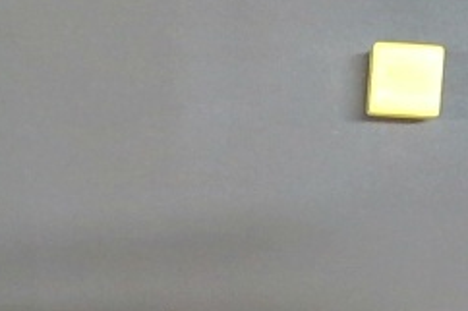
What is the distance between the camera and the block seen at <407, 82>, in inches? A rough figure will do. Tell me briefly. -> Looking through the camera, the block seen at <407, 82> is about 21 inches away.
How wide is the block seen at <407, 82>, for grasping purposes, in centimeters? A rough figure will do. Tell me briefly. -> The block seen at <407, 82> measures 6 centimeters across.
